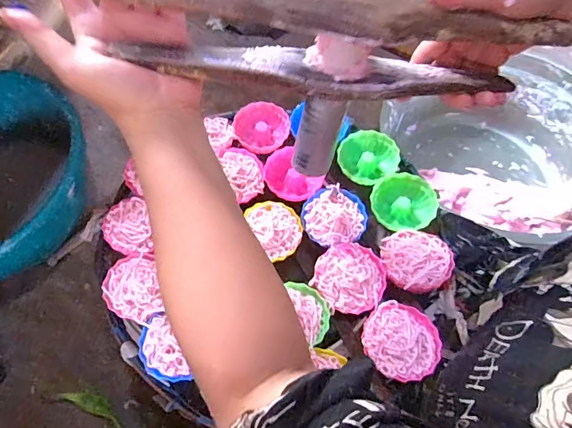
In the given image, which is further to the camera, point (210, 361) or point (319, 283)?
point (319, 283)

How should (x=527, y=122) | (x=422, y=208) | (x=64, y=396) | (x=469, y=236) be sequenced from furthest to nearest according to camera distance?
(x=527, y=122), (x=64, y=396), (x=469, y=236), (x=422, y=208)

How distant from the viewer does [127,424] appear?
0.708 meters

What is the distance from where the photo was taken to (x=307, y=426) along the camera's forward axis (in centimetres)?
20.4

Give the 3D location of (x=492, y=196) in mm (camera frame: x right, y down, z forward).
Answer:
(384, -32, 838)

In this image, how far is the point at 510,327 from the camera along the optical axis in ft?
1.002

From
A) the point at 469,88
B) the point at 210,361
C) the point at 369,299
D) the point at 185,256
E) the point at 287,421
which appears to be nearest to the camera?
the point at 287,421

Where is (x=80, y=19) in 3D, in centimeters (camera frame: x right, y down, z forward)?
(-13.8, -13.0, 28.7)

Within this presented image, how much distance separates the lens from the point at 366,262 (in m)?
0.401

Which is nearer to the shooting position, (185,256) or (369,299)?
(185,256)

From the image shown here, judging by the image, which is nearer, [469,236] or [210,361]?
[210,361]

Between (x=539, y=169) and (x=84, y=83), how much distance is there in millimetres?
915

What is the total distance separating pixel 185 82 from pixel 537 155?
0.861 m

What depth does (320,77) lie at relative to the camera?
30.4cm

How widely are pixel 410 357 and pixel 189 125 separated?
24.8 centimetres

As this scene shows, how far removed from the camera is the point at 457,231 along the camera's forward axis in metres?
0.600

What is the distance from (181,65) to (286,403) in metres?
0.212

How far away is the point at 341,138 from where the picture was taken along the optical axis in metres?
0.475

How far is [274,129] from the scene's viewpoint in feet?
1.642

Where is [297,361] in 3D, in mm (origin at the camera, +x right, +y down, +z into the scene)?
(6, 85, 254)

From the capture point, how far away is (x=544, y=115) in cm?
90.5

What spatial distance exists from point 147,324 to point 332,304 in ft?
0.524

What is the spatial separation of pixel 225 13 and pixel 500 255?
1.494ft
